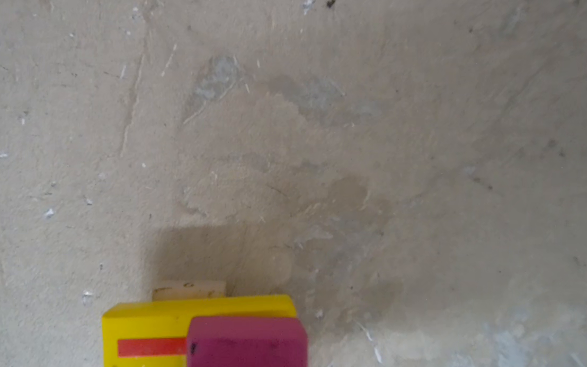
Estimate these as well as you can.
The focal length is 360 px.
Which one is deeper in the image, the surface at (567, 315) or the yellow block at (148, 335)? Format: JSON
=> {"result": "surface at (567, 315)"}
Which one is deeper in the image, the surface at (28, 13) or the surface at (518, 75)? Format: JSON
=> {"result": "surface at (518, 75)"}
At what distance from the camera does the surface at (308, 219) appear (mm)? Format: JSON
=> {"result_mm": 135}
Estimate the distance between the camera and the surface at (307, 142). Answer in mm. Format: JSON
=> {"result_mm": 137}
Camera-to-surface at (304, 59) range (mm)? Format: JSON
=> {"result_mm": 138}
Distance, the surface at (518, 75) to the surface at (304, 59) (mm)? Format: JSON
=> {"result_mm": 78}
